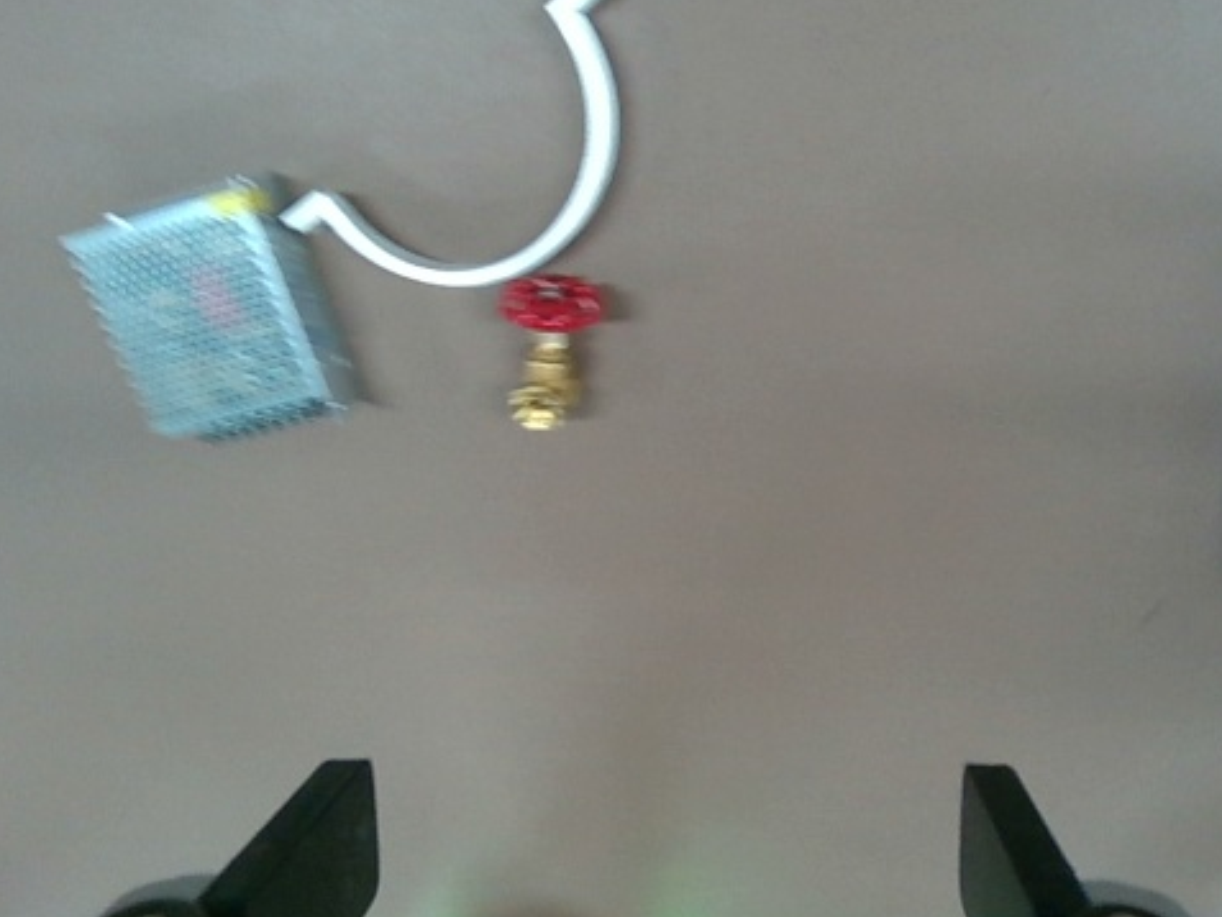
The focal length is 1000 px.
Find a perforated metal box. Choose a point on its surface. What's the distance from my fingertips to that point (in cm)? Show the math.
Where the fingertips would meet: pixel (668, 816), depth ≈ 16.4 cm
Perforated metal box: pixel (206, 290), depth ≈ 49.9 cm
Ahead = object depth − fingertip depth = 49.9 − 16.4 = 33.5 cm
Right of the fingertips ≈ -25.5 cm
Down from the fingertips ≈ -13.8 cm
Straight-line distance = √(ahead² + right² + down²) = √(33.5² + (-25.5)² + (-13.8)²) = 44.3 cm
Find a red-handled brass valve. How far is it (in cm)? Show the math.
Location: (554, 308)
Edges: (550, 275), (550, 429)
Span in pixels = 429 − 275 = 154 px
True span ≈ 7.9 cm
Distance = focal length × true span / span in pixels = 1000 × 7.9 / 154 = 51.3 cm
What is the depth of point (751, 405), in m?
0.542
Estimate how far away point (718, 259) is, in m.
0.515
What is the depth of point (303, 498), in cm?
57.8
